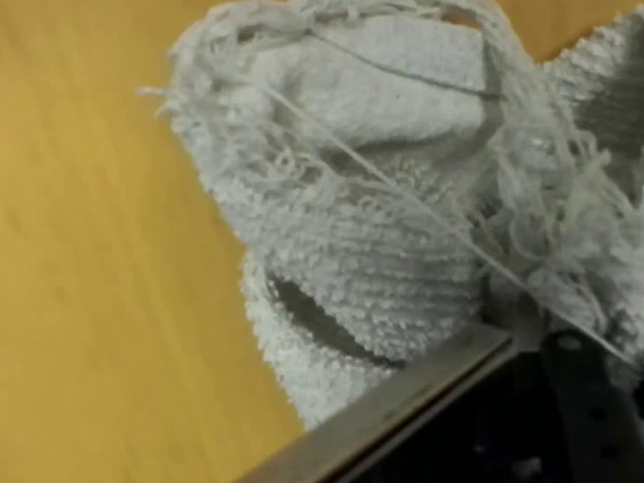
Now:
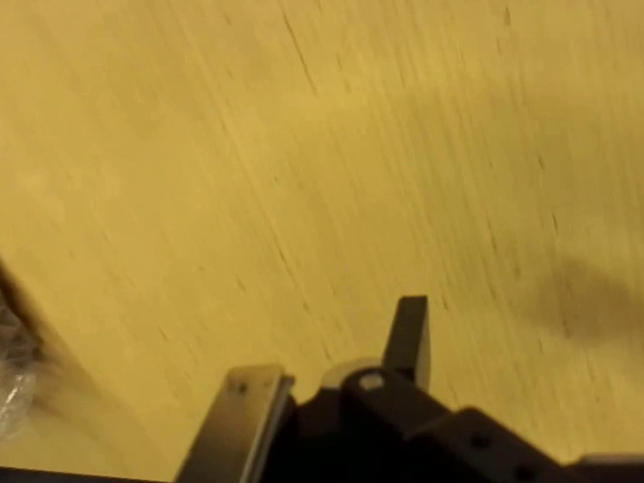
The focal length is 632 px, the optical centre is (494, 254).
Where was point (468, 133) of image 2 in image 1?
out of view
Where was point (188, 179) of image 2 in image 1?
out of view
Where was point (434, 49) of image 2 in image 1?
out of view
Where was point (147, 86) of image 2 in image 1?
out of view
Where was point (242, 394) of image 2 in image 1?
on the gripper
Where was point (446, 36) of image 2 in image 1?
out of view
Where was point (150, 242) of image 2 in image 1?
out of view
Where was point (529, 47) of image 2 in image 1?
out of view
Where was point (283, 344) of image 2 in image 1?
out of view
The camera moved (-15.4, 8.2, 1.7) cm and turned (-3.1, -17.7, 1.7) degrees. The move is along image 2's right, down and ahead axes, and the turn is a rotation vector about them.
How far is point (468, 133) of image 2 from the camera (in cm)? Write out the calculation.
Same point in image 1: out of view, so can't triangulate
Estimated depth ≈ 29.2 cm
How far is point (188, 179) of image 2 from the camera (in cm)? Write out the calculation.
Same point in image 1: out of view, so can't triangulate
Estimated depth ≈ 36.7 cm
